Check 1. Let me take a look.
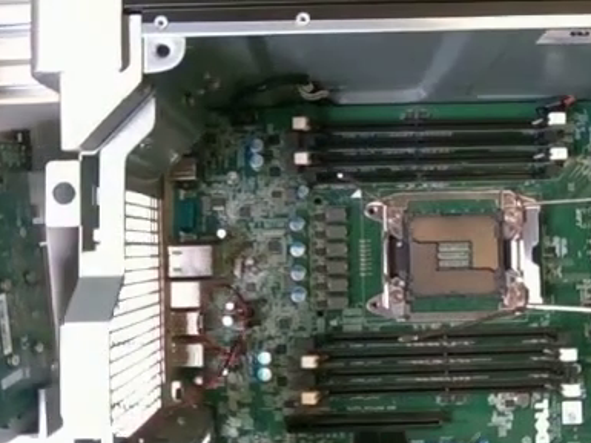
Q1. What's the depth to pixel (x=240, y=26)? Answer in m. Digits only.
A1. 0.214

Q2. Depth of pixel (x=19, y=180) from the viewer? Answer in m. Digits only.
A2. 0.341

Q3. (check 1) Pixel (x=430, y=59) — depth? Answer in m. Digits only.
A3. 0.275

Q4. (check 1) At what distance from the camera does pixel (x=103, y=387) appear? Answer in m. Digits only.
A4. 0.211

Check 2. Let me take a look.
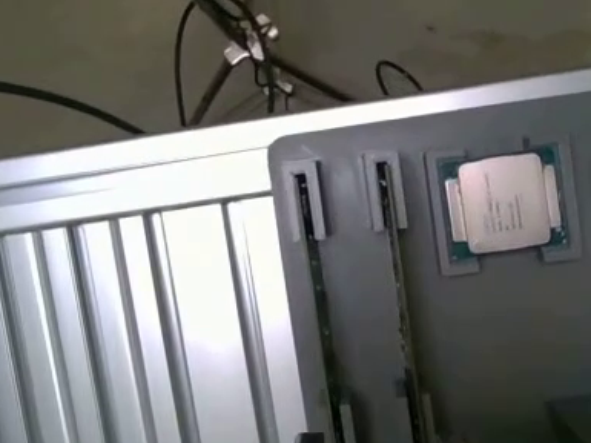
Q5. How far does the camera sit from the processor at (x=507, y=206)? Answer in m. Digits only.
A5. 0.265

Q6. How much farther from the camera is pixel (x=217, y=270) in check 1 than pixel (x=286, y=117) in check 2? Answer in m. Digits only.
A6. 0.069

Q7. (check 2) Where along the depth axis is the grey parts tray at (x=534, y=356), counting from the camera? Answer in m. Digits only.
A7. 0.281

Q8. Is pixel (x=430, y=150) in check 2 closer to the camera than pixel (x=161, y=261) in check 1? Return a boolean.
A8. True

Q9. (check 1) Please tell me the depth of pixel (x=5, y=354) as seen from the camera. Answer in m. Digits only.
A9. 0.322

